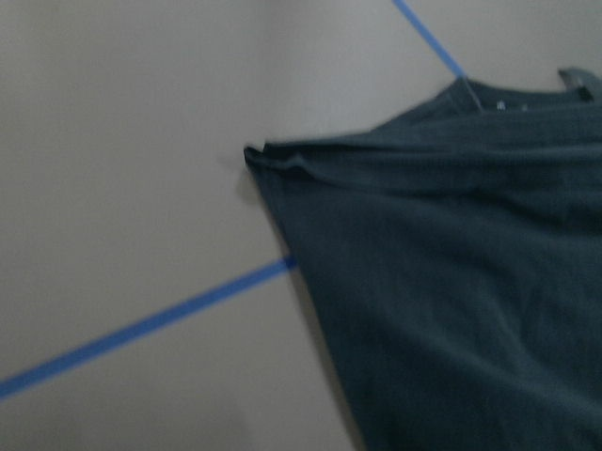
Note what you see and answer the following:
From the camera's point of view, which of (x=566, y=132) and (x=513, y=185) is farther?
(x=566, y=132)

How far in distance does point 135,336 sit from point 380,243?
17.0 centimetres

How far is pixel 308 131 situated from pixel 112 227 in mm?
163

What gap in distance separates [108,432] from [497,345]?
23.9 cm

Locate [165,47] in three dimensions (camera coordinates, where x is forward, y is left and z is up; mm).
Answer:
(372, 116, 154)

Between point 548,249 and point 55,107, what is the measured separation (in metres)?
0.38

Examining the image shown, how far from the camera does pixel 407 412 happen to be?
0.26 meters

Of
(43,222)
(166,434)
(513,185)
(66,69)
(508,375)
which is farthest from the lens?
(66,69)

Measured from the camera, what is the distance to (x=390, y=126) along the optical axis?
34.8 cm

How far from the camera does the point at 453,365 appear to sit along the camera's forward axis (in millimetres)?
267

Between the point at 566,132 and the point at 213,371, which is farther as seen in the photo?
the point at 566,132

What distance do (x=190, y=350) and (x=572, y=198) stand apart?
0.959 feet

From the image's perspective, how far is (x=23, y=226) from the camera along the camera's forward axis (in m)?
0.29

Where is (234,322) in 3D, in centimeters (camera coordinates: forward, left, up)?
(27.8, 4.2, -6.0)

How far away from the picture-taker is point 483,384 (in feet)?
0.86

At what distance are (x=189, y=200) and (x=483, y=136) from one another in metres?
0.23

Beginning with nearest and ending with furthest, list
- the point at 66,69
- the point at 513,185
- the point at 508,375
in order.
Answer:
the point at 508,375 → the point at 513,185 → the point at 66,69

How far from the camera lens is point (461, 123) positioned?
1.157 feet

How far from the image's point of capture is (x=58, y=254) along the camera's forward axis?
288 mm

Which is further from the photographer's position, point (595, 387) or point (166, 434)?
point (595, 387)

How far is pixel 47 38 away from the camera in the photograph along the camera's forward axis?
36.7 centimetres

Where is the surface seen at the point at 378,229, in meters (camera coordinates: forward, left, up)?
(0.307, -0.054, -0.001)

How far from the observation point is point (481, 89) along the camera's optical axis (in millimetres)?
376
